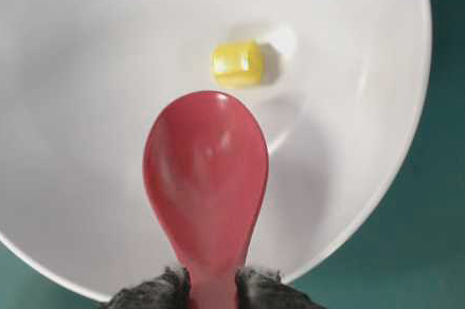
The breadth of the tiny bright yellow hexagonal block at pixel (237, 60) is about 1.7 centimeters.
